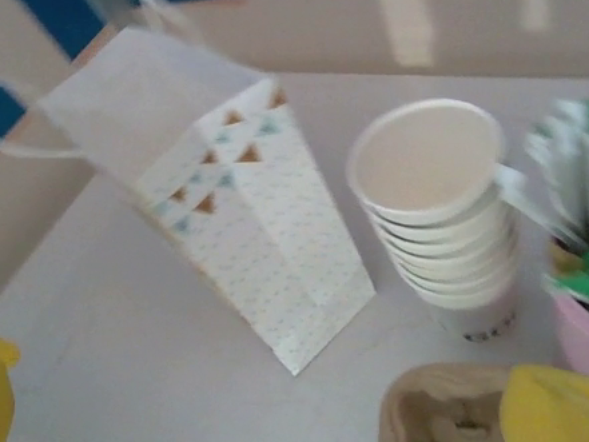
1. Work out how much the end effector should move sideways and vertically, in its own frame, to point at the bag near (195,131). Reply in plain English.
In the gripper frame, pointing the fingers straight at the bag near (195,131) calls for a shift of 3.6 centimetres to the left and 3.6 centimetres down.
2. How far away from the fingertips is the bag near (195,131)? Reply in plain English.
Measured from the fingertips, the bag near (195,131) is 24.4 centimetres away.
